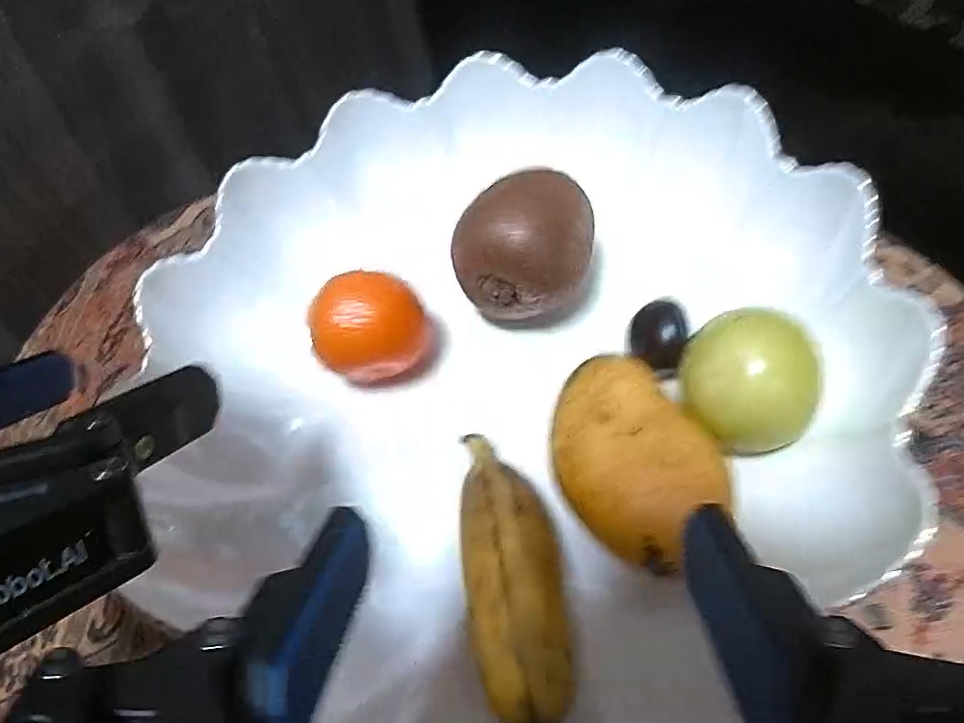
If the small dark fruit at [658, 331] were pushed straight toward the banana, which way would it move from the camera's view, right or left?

left

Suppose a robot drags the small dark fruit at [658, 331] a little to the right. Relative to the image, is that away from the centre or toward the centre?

away from the centre

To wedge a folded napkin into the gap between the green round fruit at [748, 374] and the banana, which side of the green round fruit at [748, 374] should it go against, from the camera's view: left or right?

left

